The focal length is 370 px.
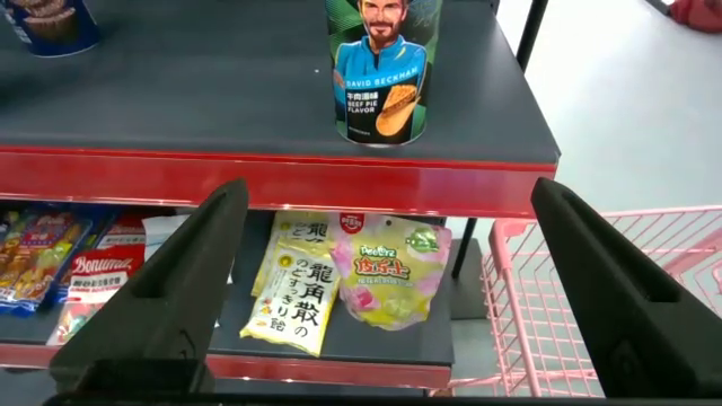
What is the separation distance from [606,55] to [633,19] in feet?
2.062

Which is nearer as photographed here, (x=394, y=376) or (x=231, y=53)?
(x=231, y=53)

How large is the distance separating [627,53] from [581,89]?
58.5 centimetres

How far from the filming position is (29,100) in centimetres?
30.0

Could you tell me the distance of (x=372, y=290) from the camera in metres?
0.548

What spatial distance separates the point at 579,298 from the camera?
0.099 meters

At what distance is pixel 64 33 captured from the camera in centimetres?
35.1

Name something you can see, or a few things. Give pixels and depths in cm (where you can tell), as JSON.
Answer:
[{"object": "green-black can", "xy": [381, 68], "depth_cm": 20.1}, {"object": "pink wire cart", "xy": [549, 318]}]

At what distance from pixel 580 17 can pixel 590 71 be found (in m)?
0.749

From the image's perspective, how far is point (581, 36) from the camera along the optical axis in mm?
2489

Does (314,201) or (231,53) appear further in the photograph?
(231,53)

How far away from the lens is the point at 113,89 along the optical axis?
30.8 cm

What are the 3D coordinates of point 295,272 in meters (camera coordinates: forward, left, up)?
(0.637, 0.109, -0.117)

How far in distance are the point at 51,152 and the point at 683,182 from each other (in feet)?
7.103

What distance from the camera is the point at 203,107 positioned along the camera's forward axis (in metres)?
0.283

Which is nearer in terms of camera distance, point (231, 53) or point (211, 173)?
point (211, 173)

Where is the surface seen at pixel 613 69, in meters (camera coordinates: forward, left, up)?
(2.227, -1.554, 0.826)

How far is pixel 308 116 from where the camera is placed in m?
0.270
